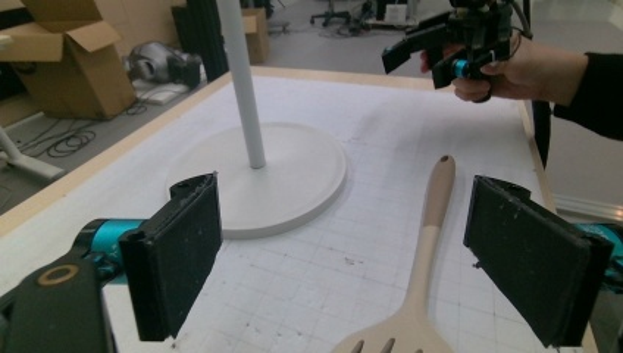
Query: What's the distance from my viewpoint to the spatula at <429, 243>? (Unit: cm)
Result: 28.3 centimeters
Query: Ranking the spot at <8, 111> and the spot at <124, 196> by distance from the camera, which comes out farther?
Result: The spot at <8, 111>
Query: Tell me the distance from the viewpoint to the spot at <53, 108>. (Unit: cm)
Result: 200.4 centimeters
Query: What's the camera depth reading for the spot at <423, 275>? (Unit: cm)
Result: 25.6 centimeters
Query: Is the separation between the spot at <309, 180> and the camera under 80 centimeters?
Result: Yes
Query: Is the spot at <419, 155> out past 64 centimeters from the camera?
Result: No
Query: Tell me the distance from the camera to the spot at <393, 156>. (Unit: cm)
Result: 39.1 centimeters
